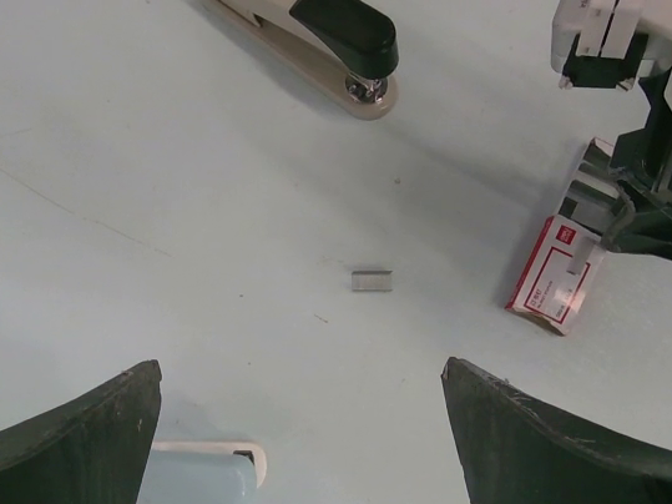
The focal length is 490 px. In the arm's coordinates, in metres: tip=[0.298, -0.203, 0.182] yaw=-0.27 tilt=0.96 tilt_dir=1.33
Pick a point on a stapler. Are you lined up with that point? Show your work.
Stapler: pixel (339, 43)
Where the gripper would land if it went straight down: (317, 351)
Error right in the image ~ 0.017 m
Error up in the image ~ 0.175 m
Image right, in the arm's axes = (cos(yaw), sin(yaw)) = (cos(-0.27), sin(-0.27)) = (0.964, -0.267)
Image up, in the arm's axes = (-sin(yaw), cos(yaw)) = (0.267, 0.964)
Move = error right * image right + error up * image up = 0.017 * (0.964, -0.267) + 0.175 * (0.267, 0.964) = (0.063, 0.164) m
Target = tip + move = (0.298, -0.203) + (0.063, 0.164) = (0.361, -0.039) m
Distance to move = sqrt(0.063**2 + 0.164**2) = 0.176 m
Lined up (within 0.02 m)? 0.176 >= 0.02, so no
